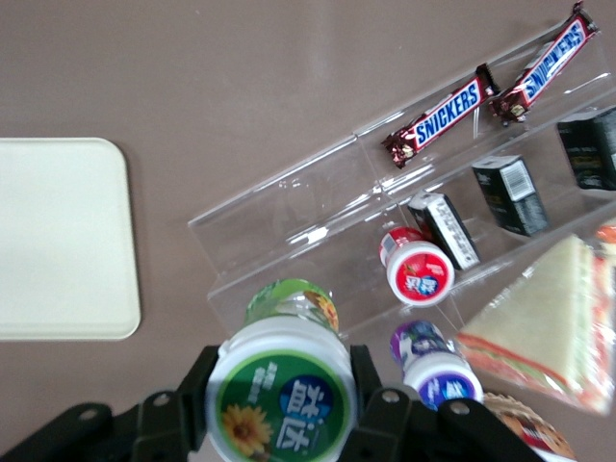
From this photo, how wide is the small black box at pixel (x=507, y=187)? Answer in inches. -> 2 inches.
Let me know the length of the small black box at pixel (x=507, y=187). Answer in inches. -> 3 inches.
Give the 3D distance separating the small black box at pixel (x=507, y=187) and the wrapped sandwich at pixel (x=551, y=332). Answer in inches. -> 5 inches.
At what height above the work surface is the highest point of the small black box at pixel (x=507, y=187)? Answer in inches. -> 6 inches.
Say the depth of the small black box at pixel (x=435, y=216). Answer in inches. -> 13 inches.
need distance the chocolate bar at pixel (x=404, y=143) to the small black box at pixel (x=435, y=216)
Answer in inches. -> 5 inches.
